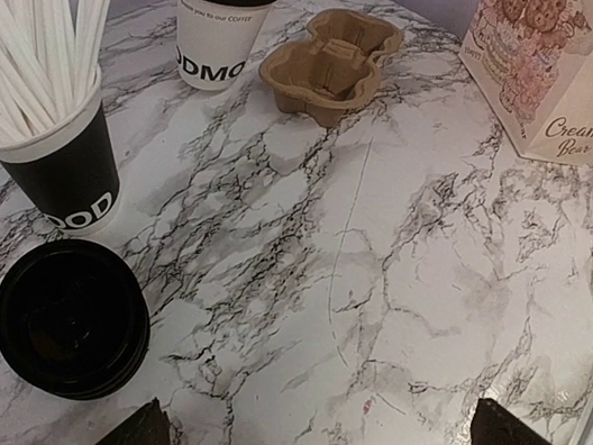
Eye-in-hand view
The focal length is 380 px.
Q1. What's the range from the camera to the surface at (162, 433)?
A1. About 92 millimetres.

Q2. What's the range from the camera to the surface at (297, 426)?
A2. About 200 millimetres.

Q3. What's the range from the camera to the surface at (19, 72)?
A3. About 182 millimetres.

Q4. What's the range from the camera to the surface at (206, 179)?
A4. About 298 millimetres.

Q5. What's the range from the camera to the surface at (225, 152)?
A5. About 316 millimetres.

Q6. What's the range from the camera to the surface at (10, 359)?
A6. About 150 millimetres.

